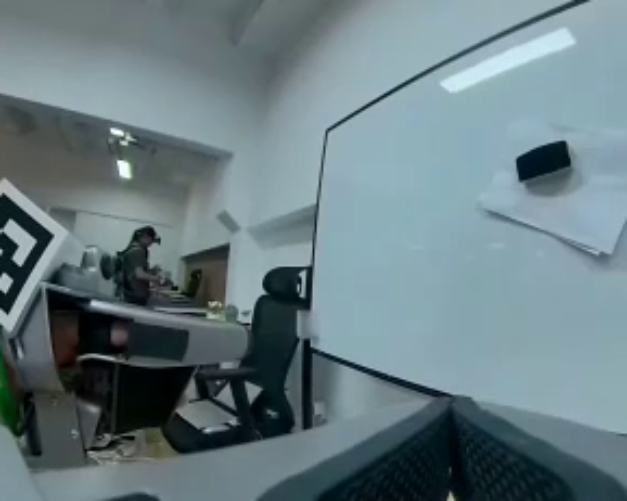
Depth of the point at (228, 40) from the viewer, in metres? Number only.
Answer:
2.80
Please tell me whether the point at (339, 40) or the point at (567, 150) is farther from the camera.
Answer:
point at (339, 40)
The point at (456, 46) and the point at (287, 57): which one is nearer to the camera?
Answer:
point at (456, 46)
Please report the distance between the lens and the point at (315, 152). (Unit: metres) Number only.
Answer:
1.80
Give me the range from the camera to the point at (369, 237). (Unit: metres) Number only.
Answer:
0.98
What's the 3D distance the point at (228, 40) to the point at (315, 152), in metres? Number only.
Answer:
1.85
